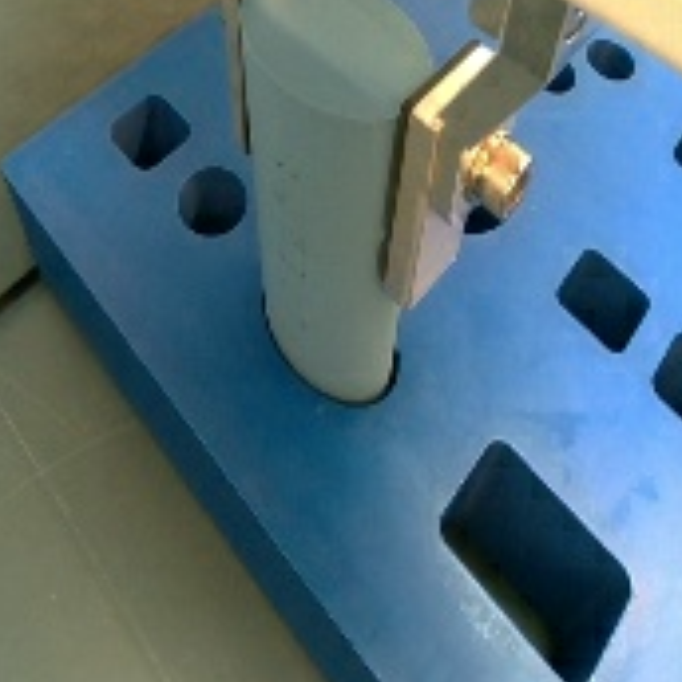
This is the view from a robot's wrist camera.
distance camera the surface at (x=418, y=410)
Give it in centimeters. 17.3 cm
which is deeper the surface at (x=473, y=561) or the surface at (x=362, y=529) the surface at (x=473, y=561)
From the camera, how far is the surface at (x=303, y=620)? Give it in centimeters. 16.9 cm
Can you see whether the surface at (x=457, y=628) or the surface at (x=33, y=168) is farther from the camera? the surface at (x=33, y=168)
